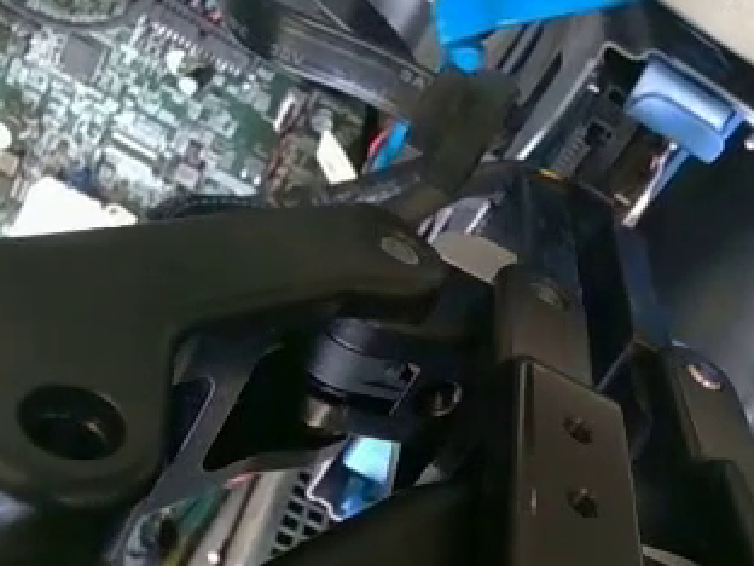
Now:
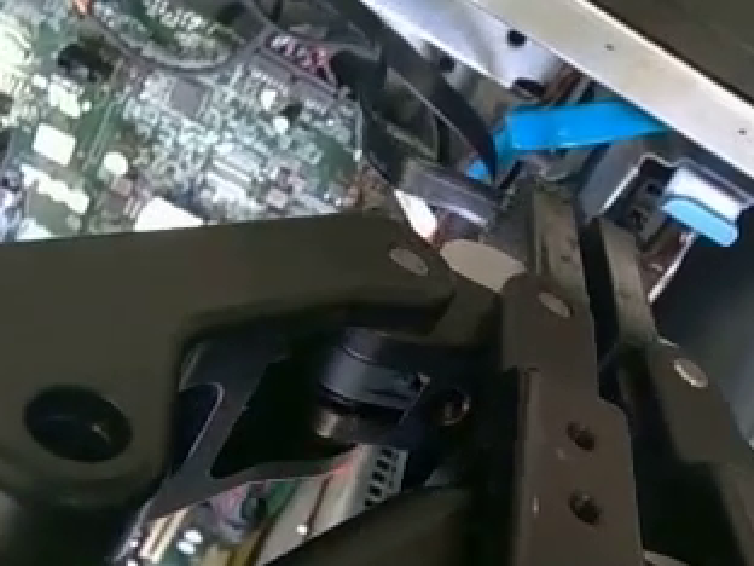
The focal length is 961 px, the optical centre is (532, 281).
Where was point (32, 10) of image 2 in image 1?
out of view
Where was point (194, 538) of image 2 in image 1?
out of view
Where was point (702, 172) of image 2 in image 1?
[677, 70]
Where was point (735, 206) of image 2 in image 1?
[721, 117]
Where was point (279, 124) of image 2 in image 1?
[186, 88]
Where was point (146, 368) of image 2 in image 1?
on the gripper
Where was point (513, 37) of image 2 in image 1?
out of view
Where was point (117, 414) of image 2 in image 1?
on the gripper
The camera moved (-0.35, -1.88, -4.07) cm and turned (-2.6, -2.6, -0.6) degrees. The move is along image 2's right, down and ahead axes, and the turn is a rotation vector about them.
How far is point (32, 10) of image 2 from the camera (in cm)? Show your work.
Same point in image 1: out of view, so can't triangulate
Depth ≈ 32.3 cm
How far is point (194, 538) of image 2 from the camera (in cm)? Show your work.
Same point in image 1: out of view, so can't triangulate
Depth ≈ 44.0 cm
